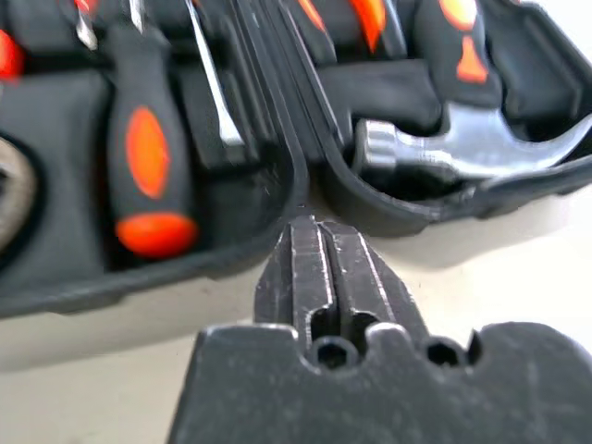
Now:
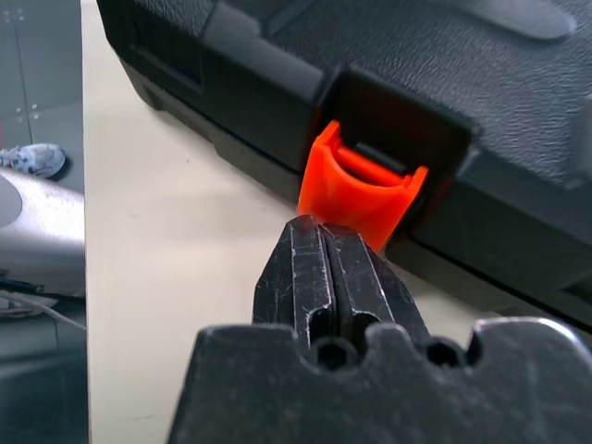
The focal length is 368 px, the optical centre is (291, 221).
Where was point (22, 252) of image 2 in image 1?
out of view
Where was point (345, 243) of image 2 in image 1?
on the gripper
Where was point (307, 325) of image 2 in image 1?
on the gripper
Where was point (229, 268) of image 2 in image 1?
out of view
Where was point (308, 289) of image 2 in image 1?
on the gripper
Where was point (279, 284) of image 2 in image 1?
on the gripper
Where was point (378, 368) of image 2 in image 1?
on the gripper
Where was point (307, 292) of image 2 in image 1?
on the gripper
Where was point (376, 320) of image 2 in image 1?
on the gripper
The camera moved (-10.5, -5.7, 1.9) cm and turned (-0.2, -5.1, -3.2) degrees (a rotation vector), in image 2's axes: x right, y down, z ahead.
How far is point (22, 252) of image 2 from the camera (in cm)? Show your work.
In image 1: out of view, so can't triangulate
Depth by eye ≈ 29.3 cm
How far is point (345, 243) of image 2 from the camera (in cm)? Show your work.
In image 1: it moves with the camera, so can't triangulate
Depth by eye ≈ 8.7 cm
